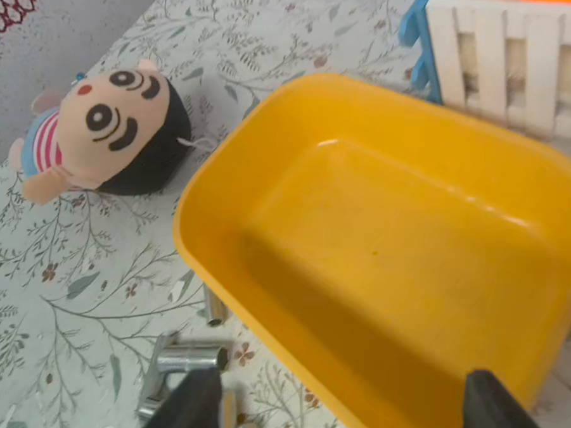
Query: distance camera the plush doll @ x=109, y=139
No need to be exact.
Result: 36 cm
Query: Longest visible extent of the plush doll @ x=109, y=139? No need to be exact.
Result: 19 cm
